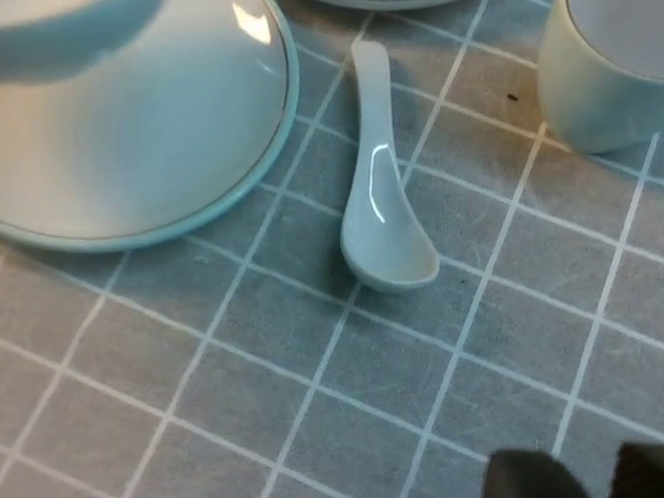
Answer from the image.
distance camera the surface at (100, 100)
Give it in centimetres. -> The surface at (100, 100) sits about 44 cm away.
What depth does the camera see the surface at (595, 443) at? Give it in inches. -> 16 in from the camera.
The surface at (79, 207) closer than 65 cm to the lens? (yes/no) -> yes
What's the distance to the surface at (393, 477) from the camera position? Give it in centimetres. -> Its depth is about 39 cm.
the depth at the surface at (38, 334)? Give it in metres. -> Roughly 0.40 m.
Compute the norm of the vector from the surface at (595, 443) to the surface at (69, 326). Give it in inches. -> Estimated: 9 in.
